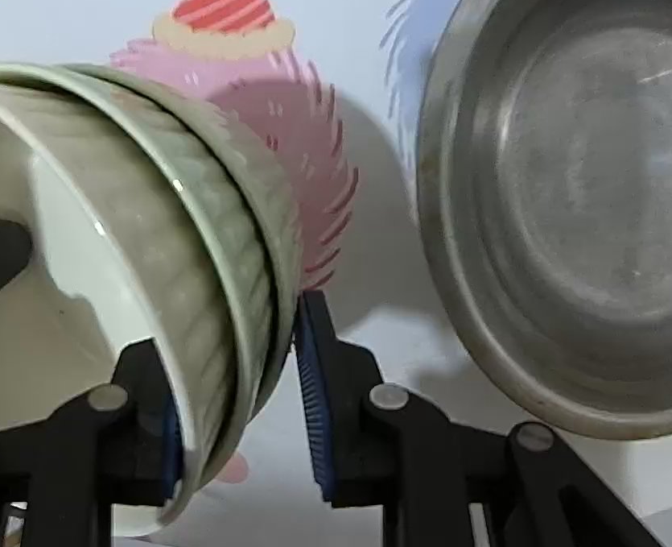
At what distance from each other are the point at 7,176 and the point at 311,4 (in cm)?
14.8

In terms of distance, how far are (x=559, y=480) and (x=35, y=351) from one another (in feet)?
0.510

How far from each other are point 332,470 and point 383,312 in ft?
0.496

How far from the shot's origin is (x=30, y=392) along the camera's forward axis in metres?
0.139

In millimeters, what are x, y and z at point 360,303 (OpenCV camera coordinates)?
(11, 14, 225)

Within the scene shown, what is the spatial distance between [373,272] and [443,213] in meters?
0.072

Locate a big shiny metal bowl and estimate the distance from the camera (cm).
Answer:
[644,155], 17.6 cm

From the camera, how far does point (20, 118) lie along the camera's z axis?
0.215 ft

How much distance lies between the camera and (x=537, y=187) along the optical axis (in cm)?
18.8

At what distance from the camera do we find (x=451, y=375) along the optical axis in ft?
0.734

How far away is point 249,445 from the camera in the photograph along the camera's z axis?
0.262 meters

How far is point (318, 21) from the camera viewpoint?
0.197m

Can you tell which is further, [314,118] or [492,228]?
[314,118]

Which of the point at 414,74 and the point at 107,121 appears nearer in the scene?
the point at 107,121

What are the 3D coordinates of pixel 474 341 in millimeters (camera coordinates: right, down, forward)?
(46, 24, 160)

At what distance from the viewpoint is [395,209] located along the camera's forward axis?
21.1 centimetres

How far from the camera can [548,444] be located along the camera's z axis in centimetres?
7.5

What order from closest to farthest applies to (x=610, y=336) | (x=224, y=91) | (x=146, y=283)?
(x=146, y=283) → (x=610, y=336) → (x=224, y=91)
